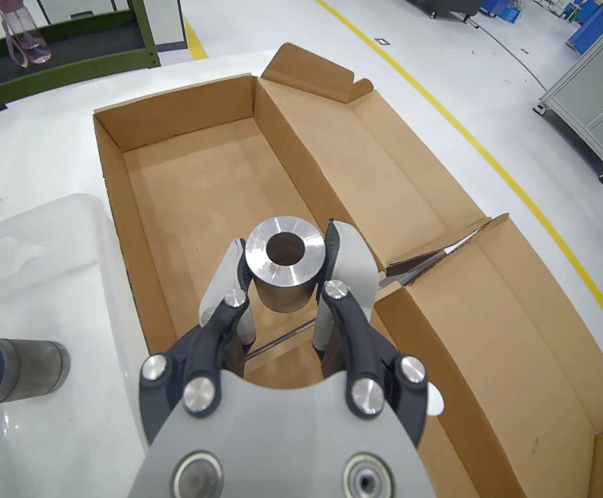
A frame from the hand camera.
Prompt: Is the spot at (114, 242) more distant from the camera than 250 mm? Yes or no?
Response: no

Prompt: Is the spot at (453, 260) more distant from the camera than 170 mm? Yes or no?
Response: yes

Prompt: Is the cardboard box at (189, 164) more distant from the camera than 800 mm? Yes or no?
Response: no

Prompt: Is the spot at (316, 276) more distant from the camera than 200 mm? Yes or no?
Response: no

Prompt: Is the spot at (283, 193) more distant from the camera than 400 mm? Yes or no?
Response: no

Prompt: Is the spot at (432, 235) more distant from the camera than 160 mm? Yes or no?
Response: yes

